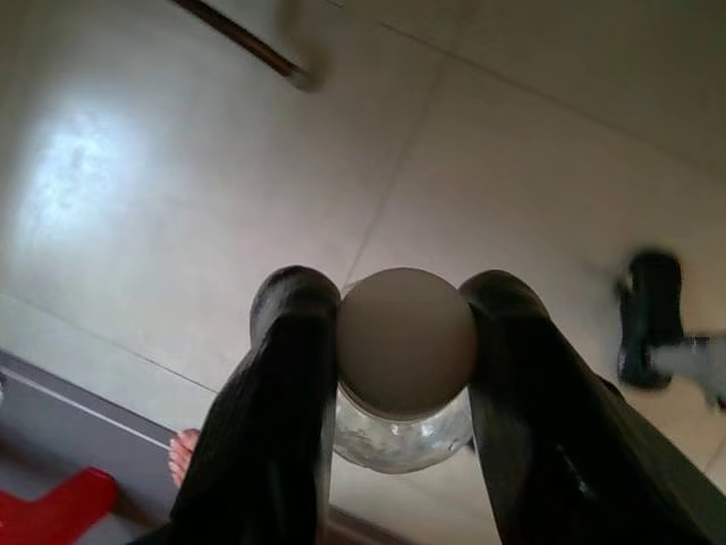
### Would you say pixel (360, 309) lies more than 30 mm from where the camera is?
yes

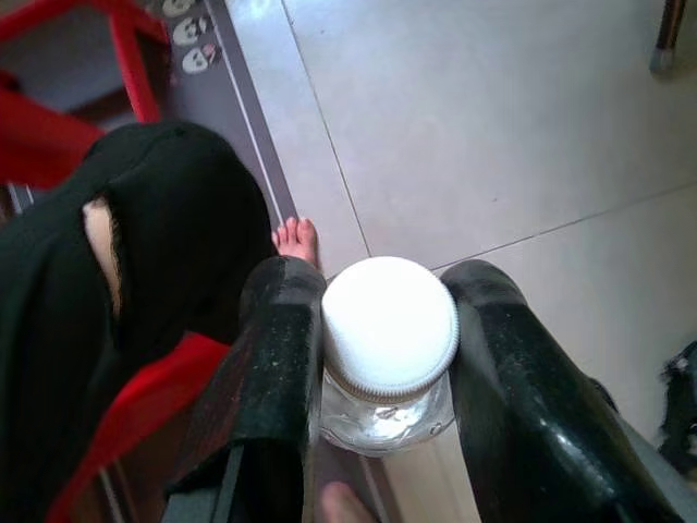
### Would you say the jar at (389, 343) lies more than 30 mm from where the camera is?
yes

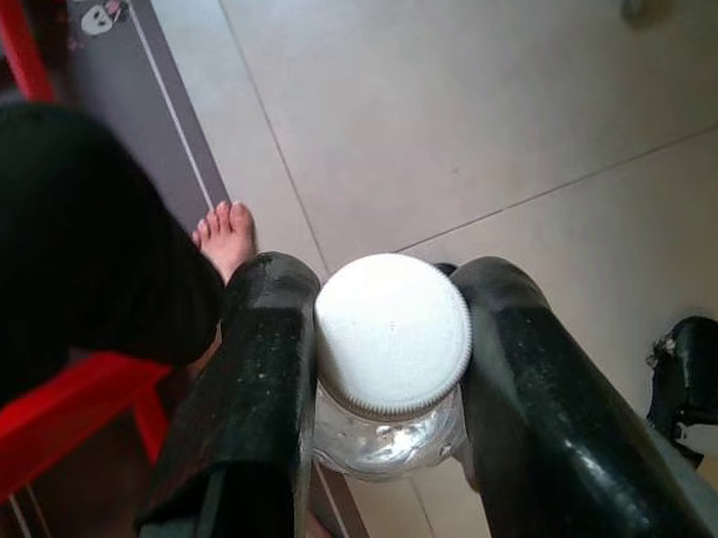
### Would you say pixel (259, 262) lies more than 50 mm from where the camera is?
yes

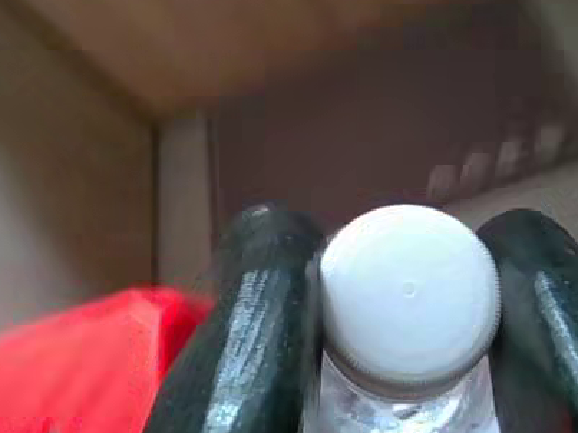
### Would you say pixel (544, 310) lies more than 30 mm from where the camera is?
yes

